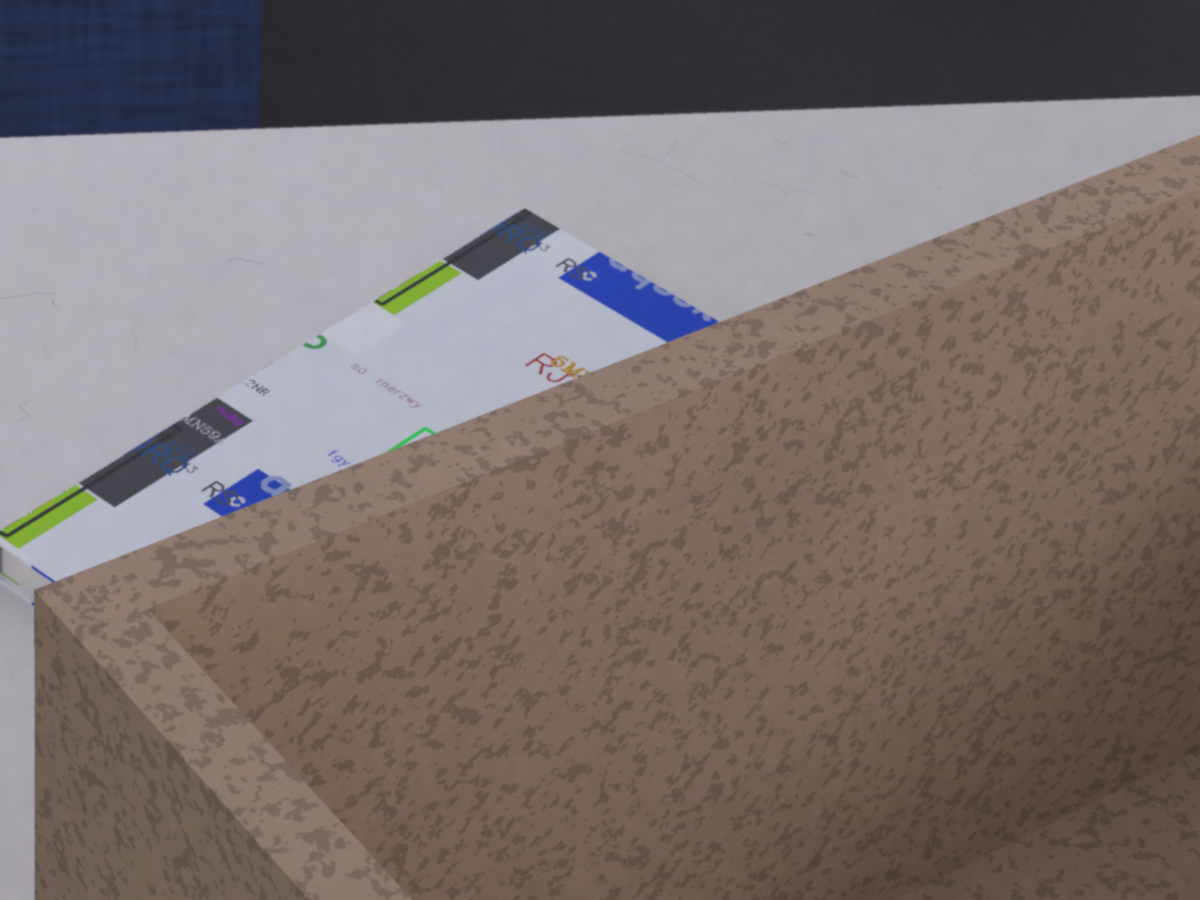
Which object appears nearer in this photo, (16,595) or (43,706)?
(43,706)

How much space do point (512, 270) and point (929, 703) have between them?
219 millimetres

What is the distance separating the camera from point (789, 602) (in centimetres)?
76.7

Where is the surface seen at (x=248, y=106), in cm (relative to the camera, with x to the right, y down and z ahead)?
(-17.8, -17.4, 207.2)

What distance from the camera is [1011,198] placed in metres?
1.057

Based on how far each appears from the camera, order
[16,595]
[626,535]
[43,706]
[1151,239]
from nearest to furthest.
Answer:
[43,706], [626,535], [1151,239], [16,595]

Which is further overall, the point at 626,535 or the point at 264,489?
the point at 264,489

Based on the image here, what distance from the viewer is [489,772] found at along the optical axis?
73.9cm

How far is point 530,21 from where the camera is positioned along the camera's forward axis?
93.84 inches

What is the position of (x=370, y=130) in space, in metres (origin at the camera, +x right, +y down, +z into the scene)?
(-0.059, -0.082, 1.056)

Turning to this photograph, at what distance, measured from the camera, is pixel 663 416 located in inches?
27.96

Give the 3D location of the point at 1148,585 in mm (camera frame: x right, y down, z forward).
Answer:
(113, 28, 844)

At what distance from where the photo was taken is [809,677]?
2.578 ft

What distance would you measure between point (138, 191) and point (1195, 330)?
327 mm

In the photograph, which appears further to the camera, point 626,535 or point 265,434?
point 265,434

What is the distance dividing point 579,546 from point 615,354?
0.260 meters

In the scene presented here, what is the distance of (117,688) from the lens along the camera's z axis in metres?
0.643

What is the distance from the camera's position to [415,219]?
3.372 ft

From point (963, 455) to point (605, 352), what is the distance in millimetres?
212

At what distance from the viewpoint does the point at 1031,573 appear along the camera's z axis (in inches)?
32.03

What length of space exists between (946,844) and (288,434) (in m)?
0.188

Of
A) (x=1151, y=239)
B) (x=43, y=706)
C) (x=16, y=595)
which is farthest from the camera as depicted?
(x=16, y=595)

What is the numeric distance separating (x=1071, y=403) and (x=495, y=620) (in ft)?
0.447
